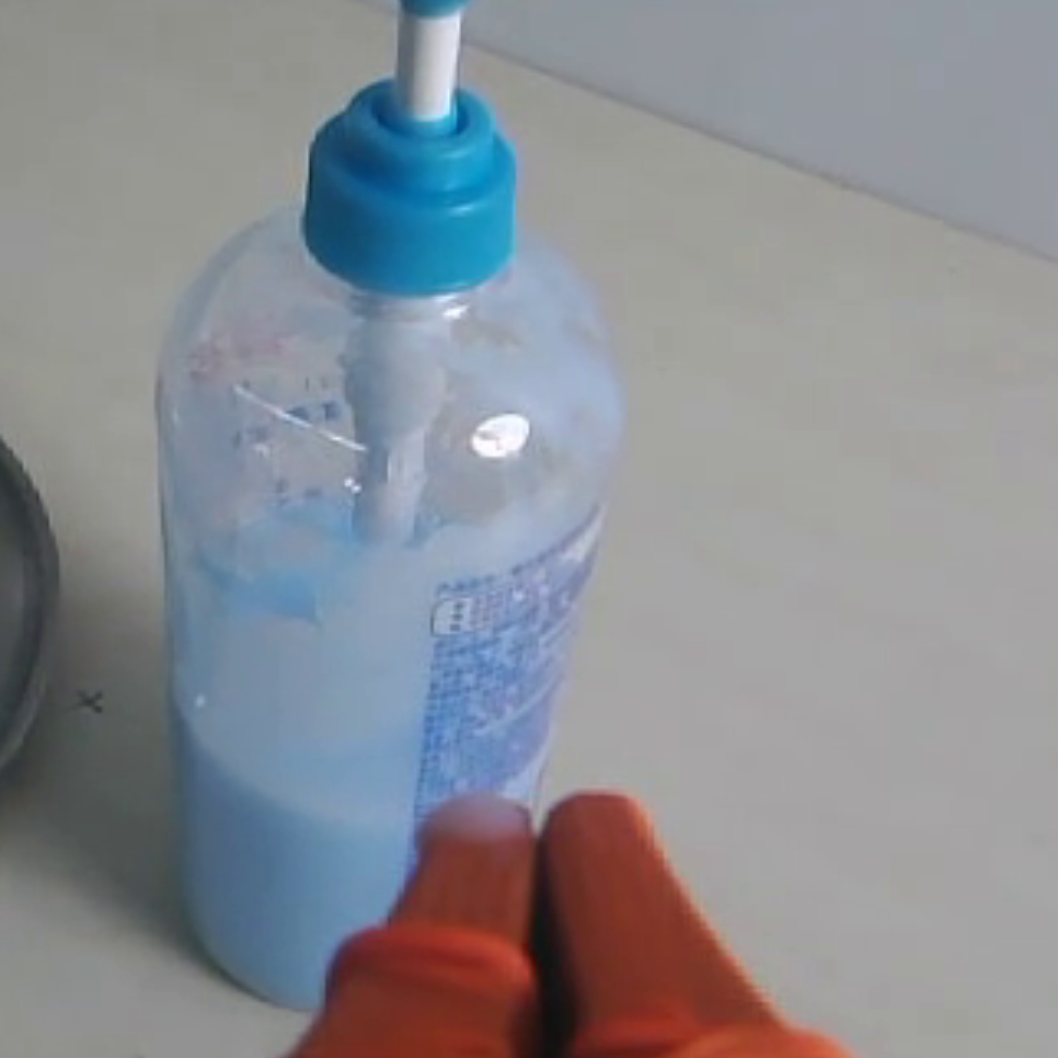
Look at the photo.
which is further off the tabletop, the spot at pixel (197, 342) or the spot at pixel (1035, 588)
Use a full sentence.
Of the spot at pixel (197, 342) and the spot at pixel (1035, 588), the spot at pixel (197, 342) is higher.
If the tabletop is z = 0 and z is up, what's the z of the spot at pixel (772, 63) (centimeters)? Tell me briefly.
The spot at pixel (772, 63) is 4.0 cm above the tabletop.
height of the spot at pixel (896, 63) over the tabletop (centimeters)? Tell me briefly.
The spot at pixel (896, 63) is 5.8 cm above the tabletop.
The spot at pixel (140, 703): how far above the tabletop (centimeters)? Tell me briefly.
The spot at pixel (140, 703) is 0.0 cm above the tabletop.
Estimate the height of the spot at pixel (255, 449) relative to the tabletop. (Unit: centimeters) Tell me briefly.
The spot at pixel (255, 449) is 16.6 cm above the tabletop.
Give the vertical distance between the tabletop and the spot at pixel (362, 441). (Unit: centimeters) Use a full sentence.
Relative to the tabletop, the height of the spot at pixel (362, 441) is 17.2 cm.
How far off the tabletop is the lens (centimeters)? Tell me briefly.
The camera is 35.6 cm above the tabletop.
